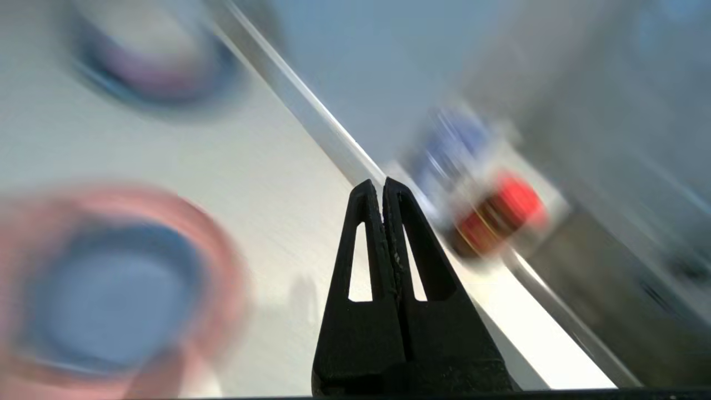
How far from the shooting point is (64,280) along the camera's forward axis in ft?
0.940

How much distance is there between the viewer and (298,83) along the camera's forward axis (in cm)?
56.3

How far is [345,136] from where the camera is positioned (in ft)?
1.697

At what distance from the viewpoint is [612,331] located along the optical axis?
2.575 ft

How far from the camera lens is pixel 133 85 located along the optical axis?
455 millimetres

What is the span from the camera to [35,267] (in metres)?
0.286

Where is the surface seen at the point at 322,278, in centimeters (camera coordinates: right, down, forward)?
(-3.4, 8.3, 40.2)

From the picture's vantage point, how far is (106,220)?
329 millimetres

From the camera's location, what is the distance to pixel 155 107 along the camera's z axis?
0.461 meters

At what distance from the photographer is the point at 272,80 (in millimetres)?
591
